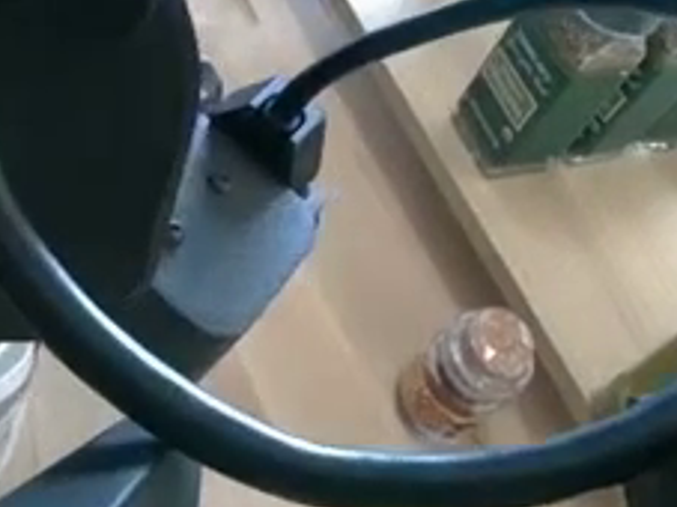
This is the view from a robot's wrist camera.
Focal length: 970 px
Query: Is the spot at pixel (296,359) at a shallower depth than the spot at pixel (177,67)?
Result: No
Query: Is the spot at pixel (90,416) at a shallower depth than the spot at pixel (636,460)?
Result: No
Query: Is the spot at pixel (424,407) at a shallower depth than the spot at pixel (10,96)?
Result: No
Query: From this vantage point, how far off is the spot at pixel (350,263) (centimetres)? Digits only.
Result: 44.8
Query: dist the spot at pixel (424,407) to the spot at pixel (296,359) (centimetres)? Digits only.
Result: 5.7
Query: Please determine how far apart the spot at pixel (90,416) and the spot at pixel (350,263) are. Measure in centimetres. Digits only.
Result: 14.3
